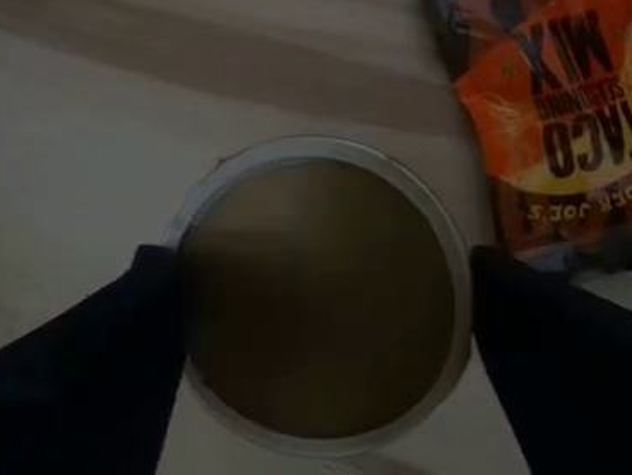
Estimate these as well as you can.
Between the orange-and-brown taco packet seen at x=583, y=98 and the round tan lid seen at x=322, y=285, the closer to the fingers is the round tan lid.
